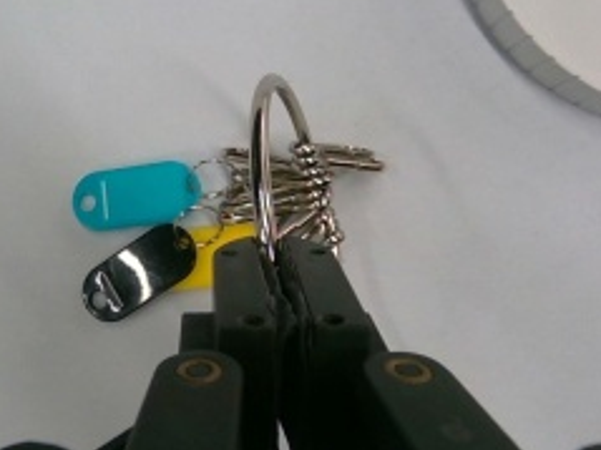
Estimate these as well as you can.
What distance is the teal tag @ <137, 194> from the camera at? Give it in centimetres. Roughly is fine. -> 19
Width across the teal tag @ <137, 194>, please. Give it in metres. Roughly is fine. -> 0.02
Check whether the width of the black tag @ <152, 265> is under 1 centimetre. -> No
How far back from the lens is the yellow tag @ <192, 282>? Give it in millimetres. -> 200
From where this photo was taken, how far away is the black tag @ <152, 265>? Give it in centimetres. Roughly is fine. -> 20
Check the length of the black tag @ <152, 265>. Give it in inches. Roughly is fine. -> 2
